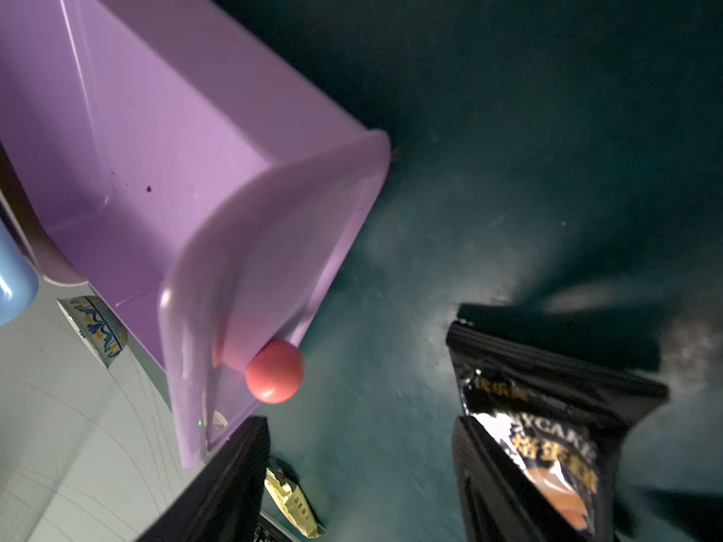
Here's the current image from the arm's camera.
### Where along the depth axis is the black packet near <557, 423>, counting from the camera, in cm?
About 8.9 centimetres

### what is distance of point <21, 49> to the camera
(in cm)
About 12.9 centimetres

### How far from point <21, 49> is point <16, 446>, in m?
About 0.690 metres

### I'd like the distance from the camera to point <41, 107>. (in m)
About 0.149 metres

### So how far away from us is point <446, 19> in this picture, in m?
About 0.078 metres

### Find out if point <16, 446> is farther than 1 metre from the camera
No

